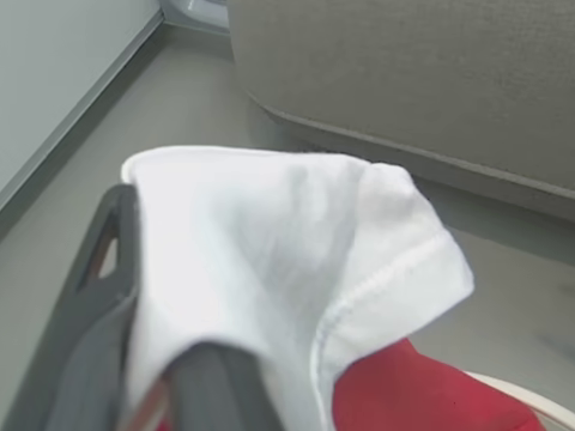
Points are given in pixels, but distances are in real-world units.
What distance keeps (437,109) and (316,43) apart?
11.2cm

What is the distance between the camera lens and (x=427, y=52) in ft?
1.571

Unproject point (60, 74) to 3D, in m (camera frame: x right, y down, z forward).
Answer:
(-0.268, -0.171, 0.657)

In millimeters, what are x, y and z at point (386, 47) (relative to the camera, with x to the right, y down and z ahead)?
(77, -135, 490)

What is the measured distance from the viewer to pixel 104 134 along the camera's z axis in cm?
77.3

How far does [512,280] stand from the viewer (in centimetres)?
62.6

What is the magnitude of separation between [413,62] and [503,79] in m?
0.064

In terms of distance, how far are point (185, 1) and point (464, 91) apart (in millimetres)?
441

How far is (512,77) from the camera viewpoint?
46.9 centimetres

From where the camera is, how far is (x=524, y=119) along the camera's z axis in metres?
0.495

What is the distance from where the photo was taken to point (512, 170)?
0.547 m

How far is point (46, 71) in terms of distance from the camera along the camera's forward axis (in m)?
0.632

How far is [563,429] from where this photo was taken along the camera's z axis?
40.0cm

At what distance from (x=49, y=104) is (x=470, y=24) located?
1.498ft

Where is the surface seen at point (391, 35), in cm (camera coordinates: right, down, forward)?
(7.9, -14.1, 47.9)

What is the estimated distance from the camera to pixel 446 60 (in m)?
0.478
